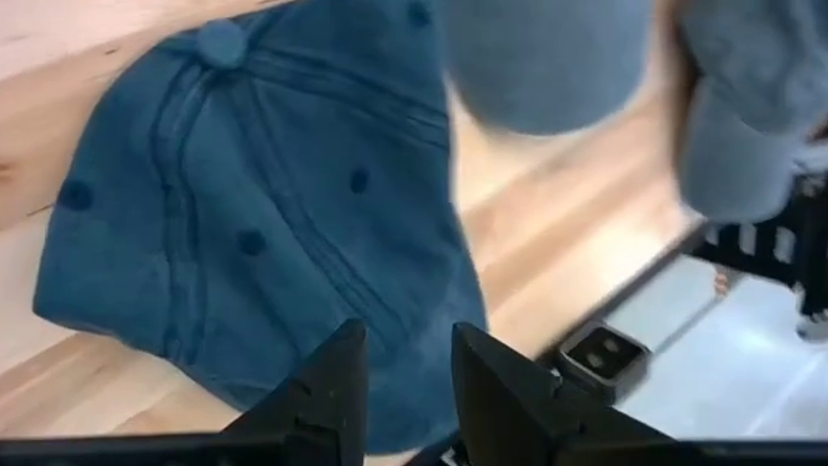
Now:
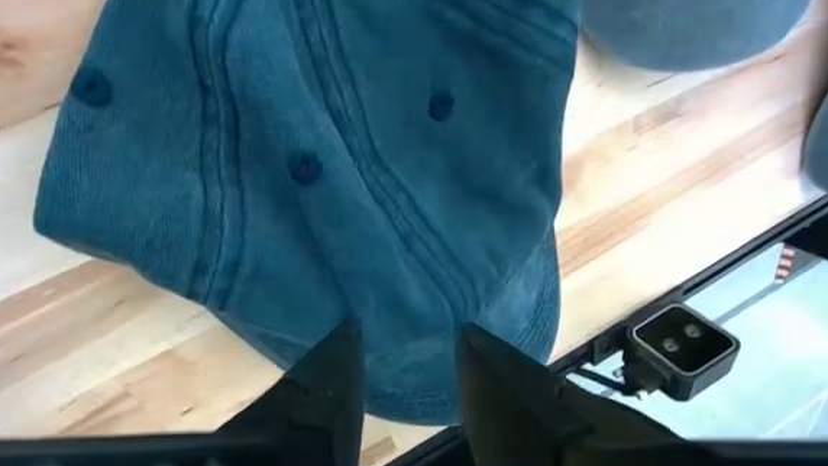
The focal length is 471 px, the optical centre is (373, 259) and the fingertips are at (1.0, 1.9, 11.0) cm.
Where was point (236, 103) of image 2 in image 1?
[193, 196]
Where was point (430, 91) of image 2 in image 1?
[350, 171]
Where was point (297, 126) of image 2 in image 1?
[244, 209]
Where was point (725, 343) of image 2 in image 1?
[636, 352]
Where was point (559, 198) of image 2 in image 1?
[464, 245]
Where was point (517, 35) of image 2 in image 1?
[407, 127]
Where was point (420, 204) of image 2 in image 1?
[349, 261]
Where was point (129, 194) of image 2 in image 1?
[109, 276]
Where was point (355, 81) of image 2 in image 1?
[289, 169]
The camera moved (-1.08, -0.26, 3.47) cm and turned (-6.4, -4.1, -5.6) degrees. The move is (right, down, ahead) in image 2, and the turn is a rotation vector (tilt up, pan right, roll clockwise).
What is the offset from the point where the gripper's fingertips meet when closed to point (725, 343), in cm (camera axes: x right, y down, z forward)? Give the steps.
Same point in image 1: (636, 352)
Lens distortion: small
Corrected for the turn = (636, 352) rotated by (6.4, 4.1, 5.6) degrees = (668, 328)
Disparity in x = 668 - 725 = -57 px
Pixels from centre = 668 - 373 = 295 px
Depth = (focal length * move right - pixels from centre * move ahead) / disparity = (471 * (-1.08) - 295 * 3.47) / (-57) = (-508.68 - 1023.65) / (-57) = -1532.33 / (-57) = 26.9 cm
Right of the camera ~ 20.5 cm
Down from the camera ~ 4.9 cm
From the fingertips = (right, down, depth) - fingertips = (20.5, 4.9, 26.9) - (1.0, 1.9, 11.0) = (19.5, 3.0, 15.9) cm
Between the fingers? no
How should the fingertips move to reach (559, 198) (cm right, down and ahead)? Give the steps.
Same point in image 1: (464, 245)
Lens distortion: small
Corrected for the turn = (464, 245) rotated by (6.4, 4.1, 5.6) degrees = (504, 202)
Disparity in x = 504 - 559 = -55 px
Pixels from centre = 504 - 373 = 131 px
Depth = (focal length * move right - pixels from centre * move ahead) / disparity = (471 * (-1.08) - 131 * 3.47) / (-55) = (-508.68 - 454.57) / (-55) = -963.25 / (-55) = 17.5 cm
Right of the camera = (x - centre x) * depth / focal length = (559 - 373) * 17.5 / 471 = 6.9 cm
Down from the camera = (y - centre y) * depth / focal length = (198 - 259) * 17.5 / 471 = -2.3 cm
From the fingertips = (right, down, depth) - fingertips = (6.9, -2.3, 17.5) - (1.0, 1.9, 11.0) = (5.9, -4.2, 6.5) cm
Between the fingers? no
